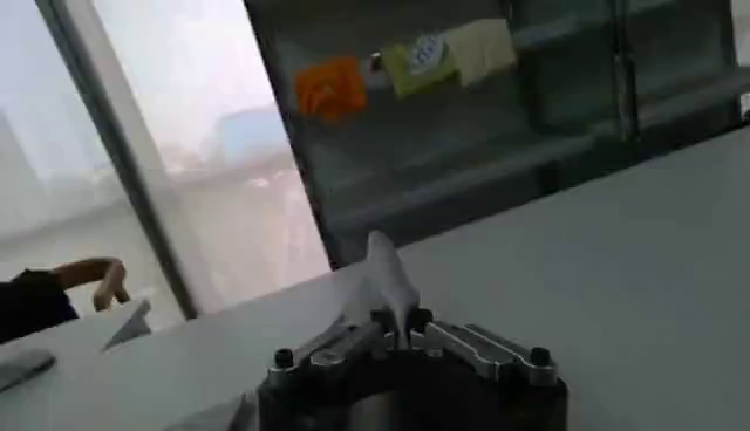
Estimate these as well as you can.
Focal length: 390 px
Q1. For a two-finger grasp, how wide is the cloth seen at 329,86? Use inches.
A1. 7.2

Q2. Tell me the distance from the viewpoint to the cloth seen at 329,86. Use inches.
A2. 40.9

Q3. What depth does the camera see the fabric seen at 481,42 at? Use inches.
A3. 43.7

